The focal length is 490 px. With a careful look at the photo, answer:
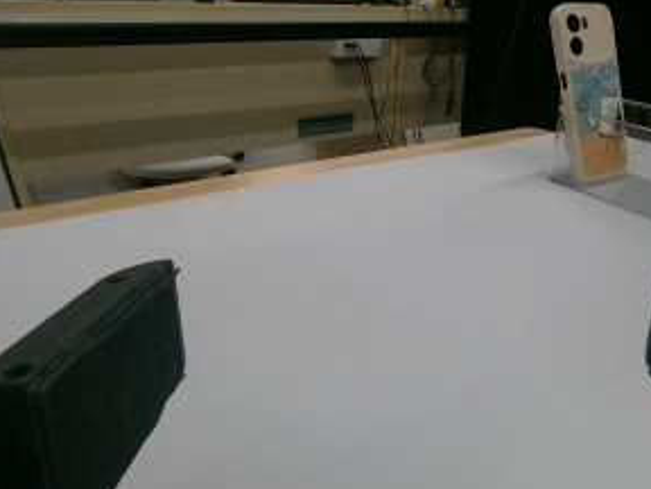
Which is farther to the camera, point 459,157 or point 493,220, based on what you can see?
point 459,157

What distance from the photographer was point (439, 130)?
188.1 cm

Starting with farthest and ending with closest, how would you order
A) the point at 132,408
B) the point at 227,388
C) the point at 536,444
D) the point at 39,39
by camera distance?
1. the point at 39,39
2. the point at 227,388
3. the point at 536,444
4. the point at 132,408

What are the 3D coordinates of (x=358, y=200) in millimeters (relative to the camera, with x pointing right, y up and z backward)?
(30, 39, -435)

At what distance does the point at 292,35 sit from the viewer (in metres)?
1.157

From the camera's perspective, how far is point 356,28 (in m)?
1.215

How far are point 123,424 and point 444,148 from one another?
0.560m

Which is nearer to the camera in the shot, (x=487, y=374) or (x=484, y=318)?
(x=487, y=374)

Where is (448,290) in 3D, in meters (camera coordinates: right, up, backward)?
(0.078, -0.029, -0.303)

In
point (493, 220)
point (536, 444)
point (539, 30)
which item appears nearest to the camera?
point (536, 444)

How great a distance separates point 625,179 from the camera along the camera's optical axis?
0.470m

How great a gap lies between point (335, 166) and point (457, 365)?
37.5cm

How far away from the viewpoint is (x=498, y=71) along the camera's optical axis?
56.31 inches

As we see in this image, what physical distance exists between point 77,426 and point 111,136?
1.461 meters

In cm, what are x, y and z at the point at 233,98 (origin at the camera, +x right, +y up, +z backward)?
(-26.9, 43.4, -148.5)

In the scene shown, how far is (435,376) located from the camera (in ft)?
0.769

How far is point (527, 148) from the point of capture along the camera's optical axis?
58.6cm

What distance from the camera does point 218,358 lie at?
25.0cm

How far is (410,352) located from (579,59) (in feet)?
1.180

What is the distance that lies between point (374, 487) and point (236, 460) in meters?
0.055

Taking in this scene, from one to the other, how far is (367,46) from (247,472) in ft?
5.217

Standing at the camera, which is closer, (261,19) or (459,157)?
(459,157)

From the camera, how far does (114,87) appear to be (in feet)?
4.358
